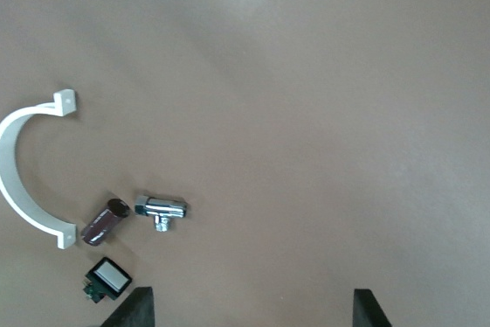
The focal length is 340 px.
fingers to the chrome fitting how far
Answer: 10.5 in
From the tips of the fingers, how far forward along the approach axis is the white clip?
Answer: 9.9 in
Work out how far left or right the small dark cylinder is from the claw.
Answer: 7.7 in left
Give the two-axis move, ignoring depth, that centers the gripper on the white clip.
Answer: 12.5 in left, then 2.5 in up
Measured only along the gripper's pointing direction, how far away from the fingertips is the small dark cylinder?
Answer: 9.5 in
